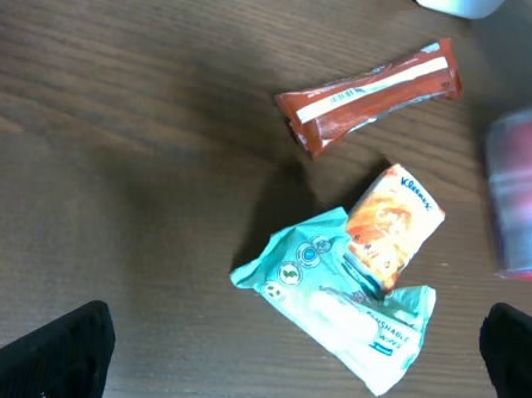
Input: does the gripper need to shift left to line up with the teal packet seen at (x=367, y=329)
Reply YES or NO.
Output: NO
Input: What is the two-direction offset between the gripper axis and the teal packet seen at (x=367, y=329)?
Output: right by 4.0 centimeters, down by 9.1 centimeters
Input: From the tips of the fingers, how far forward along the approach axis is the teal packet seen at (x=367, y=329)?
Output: 8.6 centimeters
